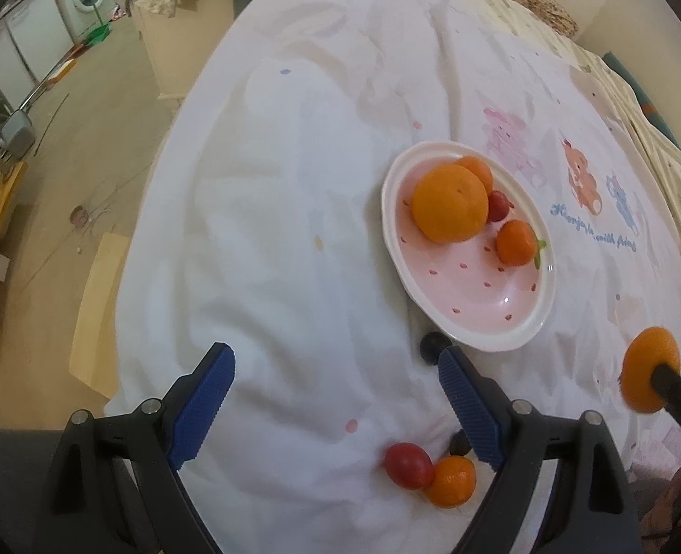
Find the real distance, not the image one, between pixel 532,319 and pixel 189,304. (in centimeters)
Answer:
Around 27.6 cm, point to point.
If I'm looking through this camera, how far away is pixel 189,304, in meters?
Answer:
0.168 m.
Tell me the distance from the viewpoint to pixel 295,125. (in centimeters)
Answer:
Approximately 20.5 cm.
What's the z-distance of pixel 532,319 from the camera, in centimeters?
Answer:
Depth: 21.1 cm.
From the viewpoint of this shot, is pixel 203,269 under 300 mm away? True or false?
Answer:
True
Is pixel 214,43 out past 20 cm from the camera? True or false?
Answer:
True
